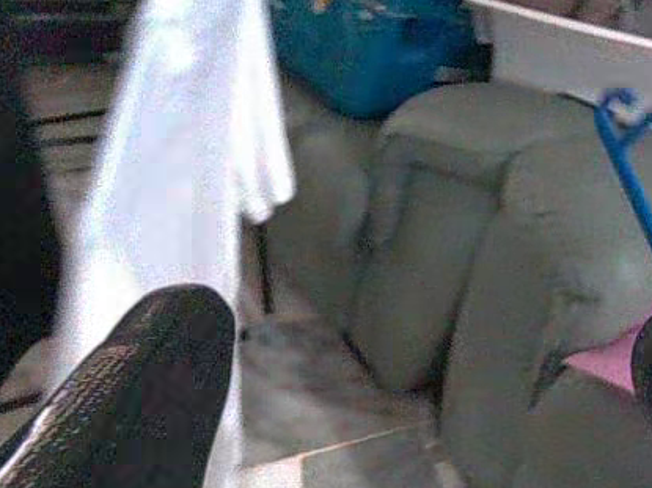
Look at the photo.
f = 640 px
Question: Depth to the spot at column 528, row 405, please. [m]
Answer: 0.780

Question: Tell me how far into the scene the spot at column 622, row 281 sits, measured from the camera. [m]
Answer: 0.638

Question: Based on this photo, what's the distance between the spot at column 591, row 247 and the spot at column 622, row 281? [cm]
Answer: 4.9

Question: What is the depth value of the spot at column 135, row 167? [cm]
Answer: 40.9

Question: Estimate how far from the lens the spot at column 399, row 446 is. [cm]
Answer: 103.6

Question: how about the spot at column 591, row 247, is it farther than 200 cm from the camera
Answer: Nope

